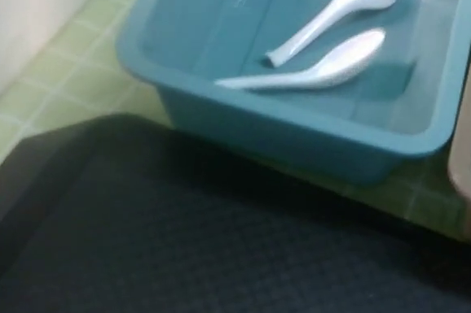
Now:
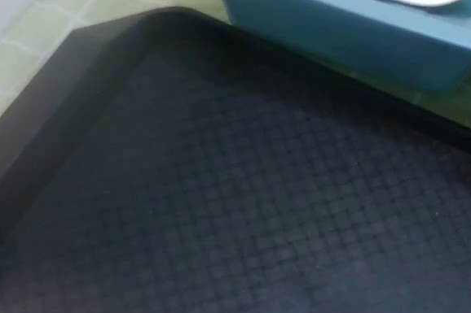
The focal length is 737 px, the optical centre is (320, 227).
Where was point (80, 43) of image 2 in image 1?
[29, 151]
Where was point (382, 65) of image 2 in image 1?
[315, 161]
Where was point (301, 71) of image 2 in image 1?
[240, 169]
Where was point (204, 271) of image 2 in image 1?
out of view
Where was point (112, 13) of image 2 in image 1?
[61, 120]
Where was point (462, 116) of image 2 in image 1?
[391, 205]
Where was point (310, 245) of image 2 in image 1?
out of view
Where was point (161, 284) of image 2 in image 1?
out of view
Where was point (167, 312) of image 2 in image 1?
out of view
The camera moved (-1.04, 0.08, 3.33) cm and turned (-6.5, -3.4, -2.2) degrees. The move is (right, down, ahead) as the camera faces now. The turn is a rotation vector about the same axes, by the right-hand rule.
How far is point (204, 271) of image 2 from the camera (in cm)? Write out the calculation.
Match in image 1: out of view, so can't triangulate
Depth by eye: about 44.1 cm
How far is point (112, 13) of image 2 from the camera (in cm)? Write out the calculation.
Match in image 1: (61, 120)
Lens distortion: small
With the camera's turn undone = (61, 120) rotated by (6.5, 3.4, 2.2) degrees = (110, 27)
Parallax in y = 27 - 13 = 14 px
Pixels from centre = 27 - 227 = -200 px
Depth = (focal length * move down - pixels from centre * move ahead) / parallax = (737 * 0.08 - (-200) * 3.33) / 14 = (58.96 - (-666)) / 14 = 724.96 / 14 = 51.8 cm
